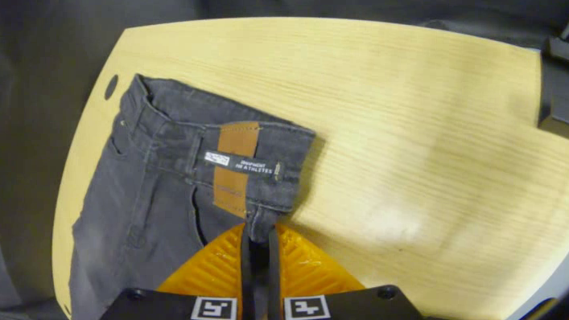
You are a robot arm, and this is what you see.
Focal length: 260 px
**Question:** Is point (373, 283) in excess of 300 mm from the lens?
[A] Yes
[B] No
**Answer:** [B] No

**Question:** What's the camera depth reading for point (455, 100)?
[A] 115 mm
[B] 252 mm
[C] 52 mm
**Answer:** [A] 115 mm

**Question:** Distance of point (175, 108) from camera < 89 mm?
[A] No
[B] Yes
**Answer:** [A] No

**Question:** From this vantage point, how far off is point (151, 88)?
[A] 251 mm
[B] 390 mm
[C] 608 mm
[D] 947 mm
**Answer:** [A] 251 mm

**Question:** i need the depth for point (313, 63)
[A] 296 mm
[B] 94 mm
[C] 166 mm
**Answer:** [C] 166 mm

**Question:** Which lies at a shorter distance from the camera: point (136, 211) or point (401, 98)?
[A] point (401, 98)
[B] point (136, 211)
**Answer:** [A] point (401, 98)

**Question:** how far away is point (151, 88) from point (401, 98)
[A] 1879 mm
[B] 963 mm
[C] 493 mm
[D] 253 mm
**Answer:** [D] 253 mm

